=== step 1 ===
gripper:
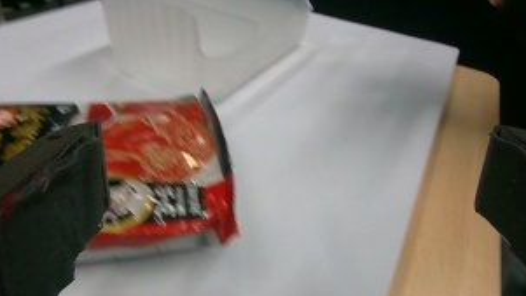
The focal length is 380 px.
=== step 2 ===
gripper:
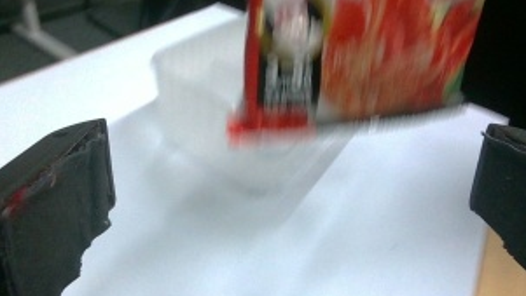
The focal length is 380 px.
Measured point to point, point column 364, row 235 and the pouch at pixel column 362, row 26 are 7.8 inches apart.
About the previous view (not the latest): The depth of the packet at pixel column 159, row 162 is 9.2 inches.
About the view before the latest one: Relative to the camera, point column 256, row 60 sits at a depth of 15.0 inches.
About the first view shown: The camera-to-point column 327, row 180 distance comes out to 11.3 inches.
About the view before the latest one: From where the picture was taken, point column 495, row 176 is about 3.5 inches away.
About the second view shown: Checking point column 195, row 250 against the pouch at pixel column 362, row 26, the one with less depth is the pouch at pixel column 362, row 26.
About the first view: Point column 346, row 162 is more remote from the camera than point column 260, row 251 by 3.0 inches.
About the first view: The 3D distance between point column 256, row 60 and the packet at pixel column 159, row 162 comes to 7.4 inches.
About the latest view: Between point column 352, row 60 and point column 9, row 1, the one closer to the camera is point column 352, row 60.
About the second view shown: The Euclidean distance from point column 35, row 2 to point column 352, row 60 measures 93.2 inches.
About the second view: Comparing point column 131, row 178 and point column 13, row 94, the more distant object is point column 13, row 94.
